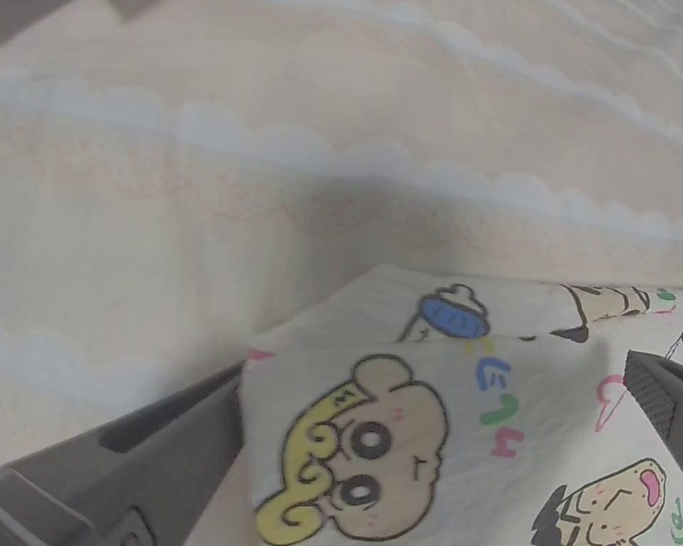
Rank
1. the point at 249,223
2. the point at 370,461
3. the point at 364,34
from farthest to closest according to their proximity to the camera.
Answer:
the point at 364,34
the point at 249,223
the point at 370,461

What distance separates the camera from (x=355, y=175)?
0.376ft

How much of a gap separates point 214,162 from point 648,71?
272mm

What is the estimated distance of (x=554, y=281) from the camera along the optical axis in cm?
11.6

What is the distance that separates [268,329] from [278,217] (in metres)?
0.03

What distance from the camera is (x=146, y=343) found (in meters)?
0.10

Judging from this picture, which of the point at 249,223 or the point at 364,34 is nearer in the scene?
the point at 249,223

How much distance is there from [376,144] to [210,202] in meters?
0.06

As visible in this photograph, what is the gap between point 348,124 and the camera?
11.9 cm

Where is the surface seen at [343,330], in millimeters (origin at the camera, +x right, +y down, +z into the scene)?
(0, 15, 97)

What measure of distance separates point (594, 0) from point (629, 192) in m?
0.18

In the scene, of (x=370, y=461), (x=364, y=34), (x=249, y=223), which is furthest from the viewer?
(x=364, y=34)

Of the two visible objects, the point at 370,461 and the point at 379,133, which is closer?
the point at 370,461

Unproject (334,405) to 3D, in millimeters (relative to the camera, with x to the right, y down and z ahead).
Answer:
(-2, 31, 88)

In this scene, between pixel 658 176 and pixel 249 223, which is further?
pixel 658 176

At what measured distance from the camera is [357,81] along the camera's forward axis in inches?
4.85

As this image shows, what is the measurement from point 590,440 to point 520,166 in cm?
10.3

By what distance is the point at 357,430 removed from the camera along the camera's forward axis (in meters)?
0.09

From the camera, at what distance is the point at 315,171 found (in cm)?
11.3

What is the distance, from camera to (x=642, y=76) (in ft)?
0.52

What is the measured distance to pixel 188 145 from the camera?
0.11 metres

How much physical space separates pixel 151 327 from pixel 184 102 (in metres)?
0.07

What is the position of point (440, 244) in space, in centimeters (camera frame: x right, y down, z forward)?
(3.1, -0.8, 11.2)
